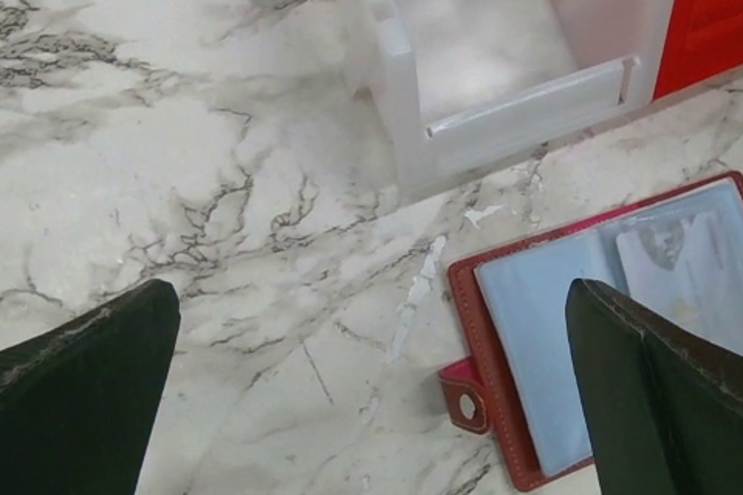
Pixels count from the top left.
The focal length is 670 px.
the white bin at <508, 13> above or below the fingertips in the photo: Above
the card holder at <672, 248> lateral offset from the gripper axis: Right 0.131 metres
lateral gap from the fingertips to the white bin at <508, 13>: Right 0.057 metres
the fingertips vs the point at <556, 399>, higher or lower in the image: Higher
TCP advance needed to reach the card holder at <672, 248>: 0.104 metres
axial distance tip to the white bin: 0.194 metres
